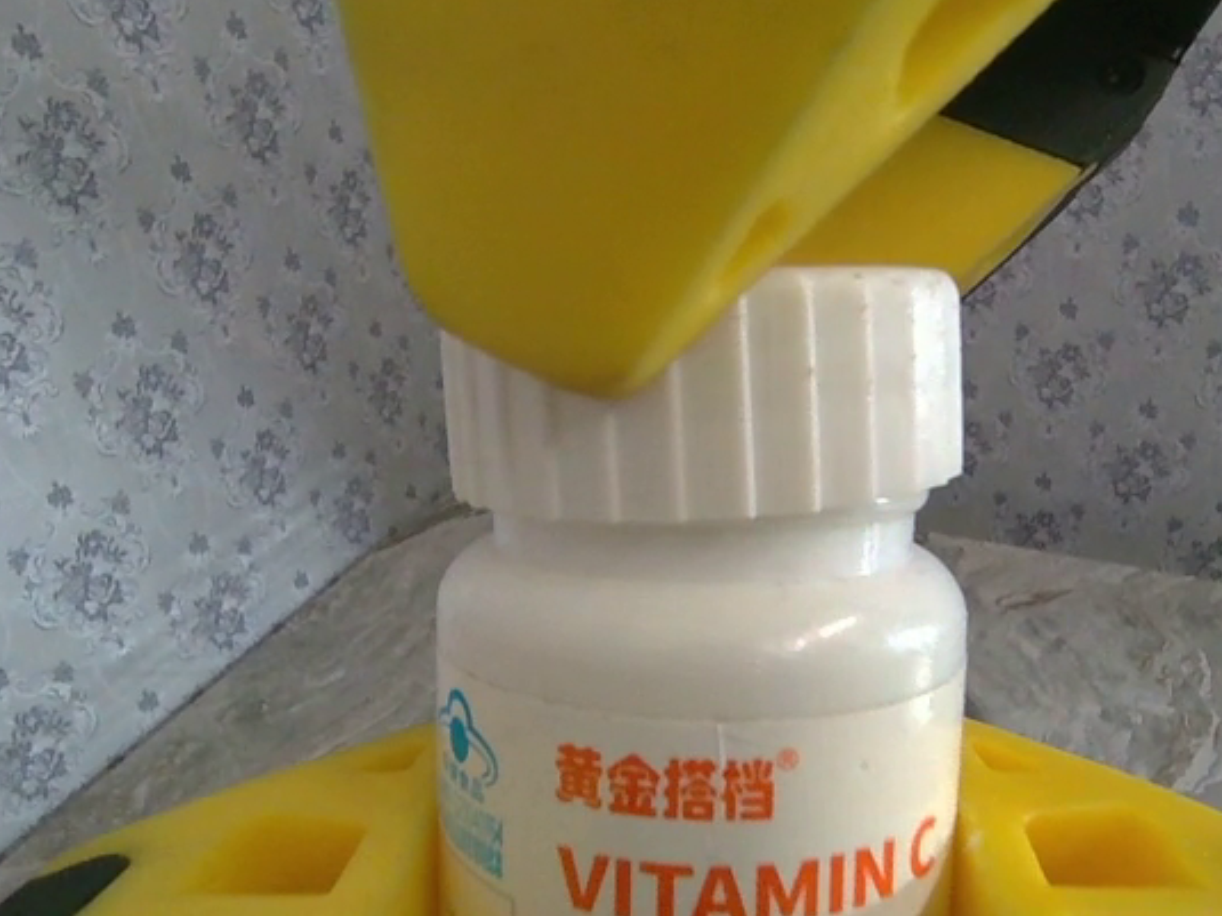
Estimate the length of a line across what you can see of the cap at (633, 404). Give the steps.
True size ≈ 3.8 cm
Edge pixels: (448, 420), (961, 377)
Size in pixels = √((961 − 448)² + (420 − 377)²) = 515 px
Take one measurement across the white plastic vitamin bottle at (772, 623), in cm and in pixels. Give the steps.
True size ≈ 3.9 cm
Edge pixels: (439, 623), (965, 623)
Size in pixels = 965 − 439 = 526 px
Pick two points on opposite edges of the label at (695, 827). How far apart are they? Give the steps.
True size ≈ 3.9 cm
Edge pixels: (441, 822), (951, 833)
Size in pixels = √((951 − 441)² + (833 − 822)²) = 510 px
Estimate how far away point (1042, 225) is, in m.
0.13
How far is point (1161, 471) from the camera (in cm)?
60.9
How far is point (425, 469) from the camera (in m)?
0.69
